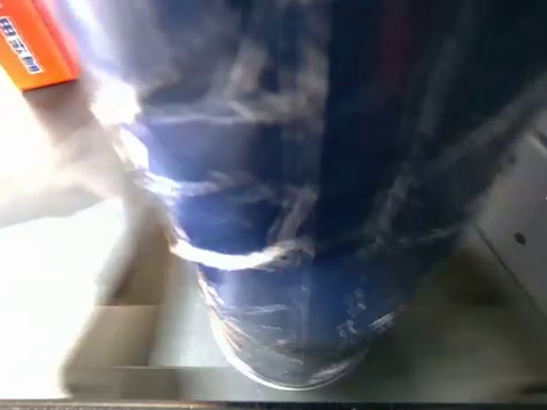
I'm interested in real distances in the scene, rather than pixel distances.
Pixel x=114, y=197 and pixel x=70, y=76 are 4.4 inches apart.
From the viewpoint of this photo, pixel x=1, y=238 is 7.8 inches away.
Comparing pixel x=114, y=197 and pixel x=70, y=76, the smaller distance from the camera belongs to pixel x=114, y=197.
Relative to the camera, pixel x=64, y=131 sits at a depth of 9.5 inches.
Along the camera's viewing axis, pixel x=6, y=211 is 8.2 inches out.
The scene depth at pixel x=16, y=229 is 7.9 inches.
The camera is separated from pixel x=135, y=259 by 7.3 inches.
